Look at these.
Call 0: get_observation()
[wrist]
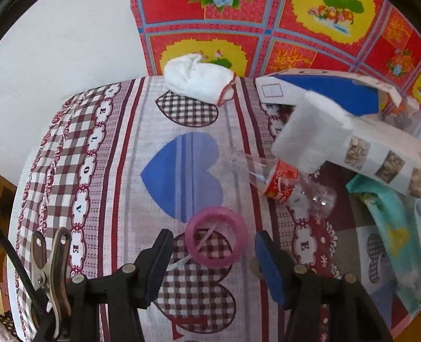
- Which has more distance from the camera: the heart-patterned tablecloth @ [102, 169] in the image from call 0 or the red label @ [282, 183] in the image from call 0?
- the heart-patterned tablecloth
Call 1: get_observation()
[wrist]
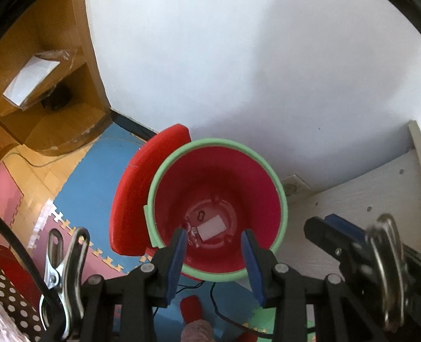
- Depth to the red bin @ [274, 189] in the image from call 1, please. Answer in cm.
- Approximately 32.5 centimetres.
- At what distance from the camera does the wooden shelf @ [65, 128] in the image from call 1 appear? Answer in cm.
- Close to 66.5 centimetres.
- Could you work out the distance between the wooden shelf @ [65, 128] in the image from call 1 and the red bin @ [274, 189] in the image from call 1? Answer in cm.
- It comes to 93.7 centimetres.
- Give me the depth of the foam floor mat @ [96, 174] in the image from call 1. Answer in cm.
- Its depth is about 73.5 centimetres.
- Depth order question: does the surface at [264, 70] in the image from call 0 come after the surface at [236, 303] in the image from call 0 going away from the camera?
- Yep
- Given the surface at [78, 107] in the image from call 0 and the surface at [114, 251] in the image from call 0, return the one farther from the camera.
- The surface at [78, 107] in the image from call 0, I'd say.
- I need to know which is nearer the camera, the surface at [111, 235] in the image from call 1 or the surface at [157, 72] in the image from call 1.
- Should be the surface at [111, 235] in the image from call 1.
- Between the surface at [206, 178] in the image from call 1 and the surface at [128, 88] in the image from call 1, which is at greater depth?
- The surface at [128, 88] in the image from call 1 is the farther one.
